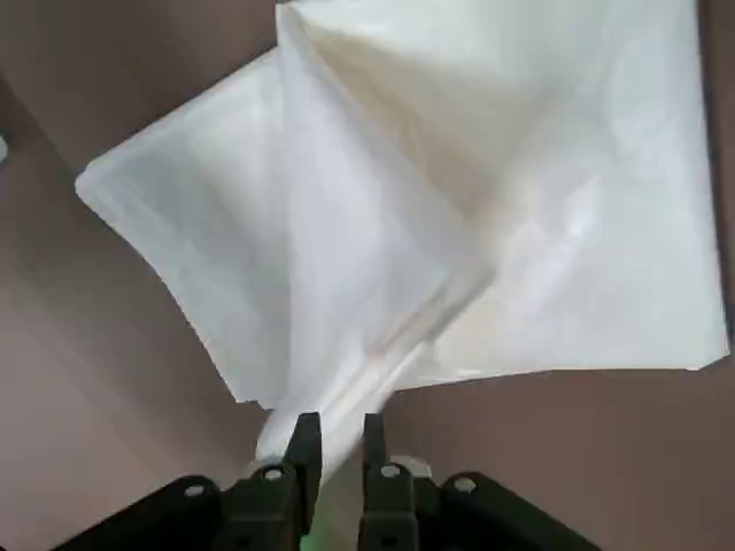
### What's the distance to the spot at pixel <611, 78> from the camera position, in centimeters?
The spot at pixel <611, 78> sits about 20.9 cm away.

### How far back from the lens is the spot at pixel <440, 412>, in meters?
The depth is 0.352 m.

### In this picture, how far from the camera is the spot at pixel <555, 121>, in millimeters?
The depth is 221 mm.

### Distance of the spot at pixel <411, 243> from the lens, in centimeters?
The camera is 24.4 cm from the spot at pixel <411, 243>.

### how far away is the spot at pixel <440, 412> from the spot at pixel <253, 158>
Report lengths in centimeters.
About 23.5 cm.

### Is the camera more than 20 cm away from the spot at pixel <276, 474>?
Nope.

